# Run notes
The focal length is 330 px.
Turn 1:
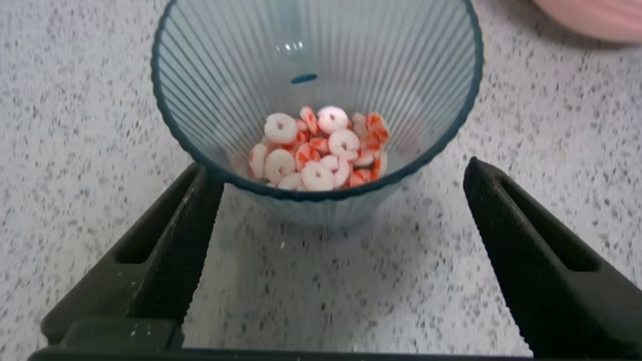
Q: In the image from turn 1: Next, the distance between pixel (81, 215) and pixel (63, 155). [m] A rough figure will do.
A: ~0.04 m.
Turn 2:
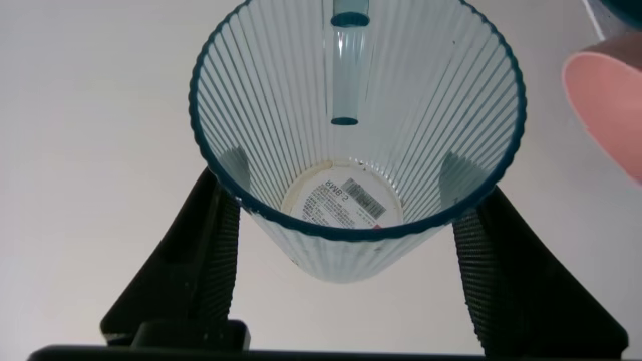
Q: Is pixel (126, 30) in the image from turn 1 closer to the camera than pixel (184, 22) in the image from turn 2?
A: Yes.
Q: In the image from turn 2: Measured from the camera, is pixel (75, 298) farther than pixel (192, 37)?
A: Yes.
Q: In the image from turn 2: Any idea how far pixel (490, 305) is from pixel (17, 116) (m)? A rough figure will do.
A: ~0.54 m.
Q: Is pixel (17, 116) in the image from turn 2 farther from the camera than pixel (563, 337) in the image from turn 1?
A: Yes.
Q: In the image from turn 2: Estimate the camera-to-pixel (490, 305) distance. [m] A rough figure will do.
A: ~0.09 m.
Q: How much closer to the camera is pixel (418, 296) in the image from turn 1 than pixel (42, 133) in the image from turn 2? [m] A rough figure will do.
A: 0.24 m.
